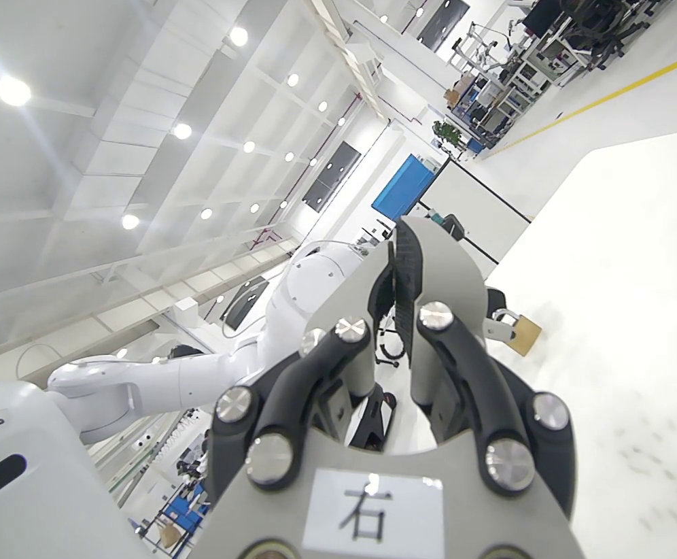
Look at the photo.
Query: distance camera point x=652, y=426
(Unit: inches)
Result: 8.2 inches
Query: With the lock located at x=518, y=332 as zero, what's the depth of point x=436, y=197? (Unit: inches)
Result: 65.4 inches
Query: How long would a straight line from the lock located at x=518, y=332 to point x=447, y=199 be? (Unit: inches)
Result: 71.9 inches
